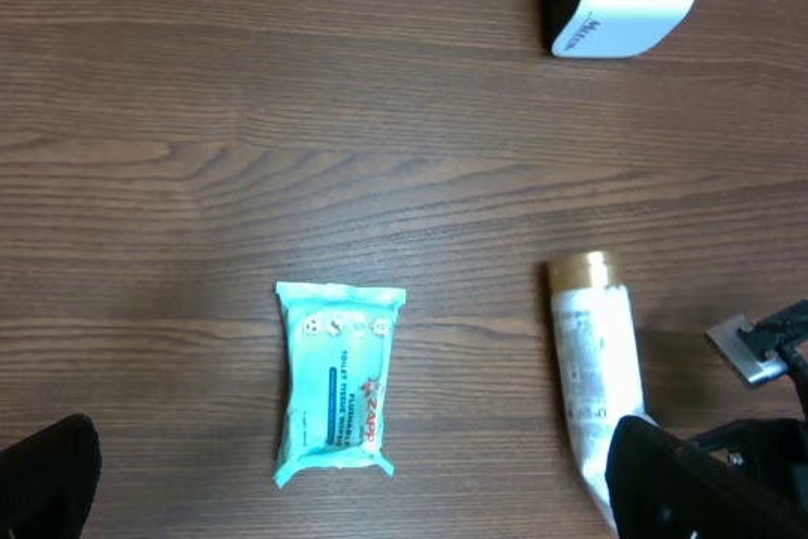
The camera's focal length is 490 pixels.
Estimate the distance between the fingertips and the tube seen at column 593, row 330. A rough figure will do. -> around 0.28 metres
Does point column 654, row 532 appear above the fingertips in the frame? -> no
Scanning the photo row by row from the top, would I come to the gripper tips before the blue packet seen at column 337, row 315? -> no
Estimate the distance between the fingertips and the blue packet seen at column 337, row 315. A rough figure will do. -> around 0.22 metres
